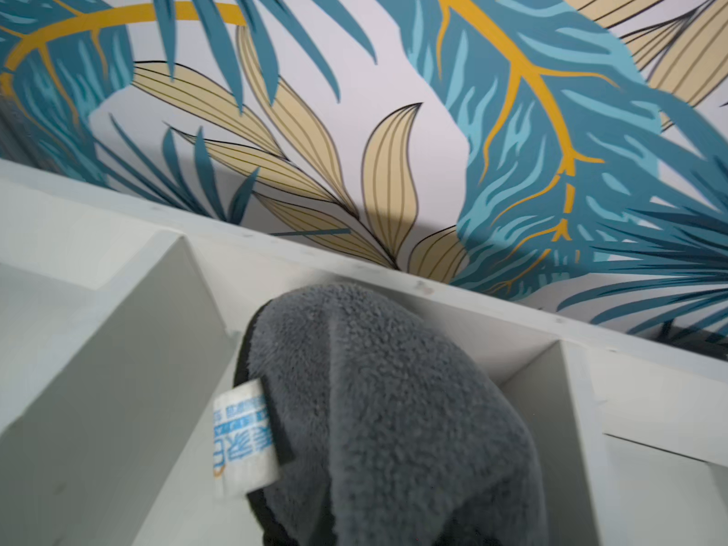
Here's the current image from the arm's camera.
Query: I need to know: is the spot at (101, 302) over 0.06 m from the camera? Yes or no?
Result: yes
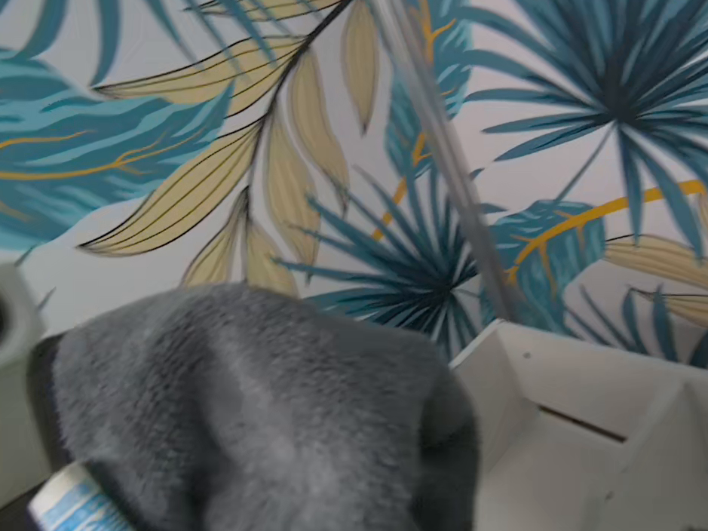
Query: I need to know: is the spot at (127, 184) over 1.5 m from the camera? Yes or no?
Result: no
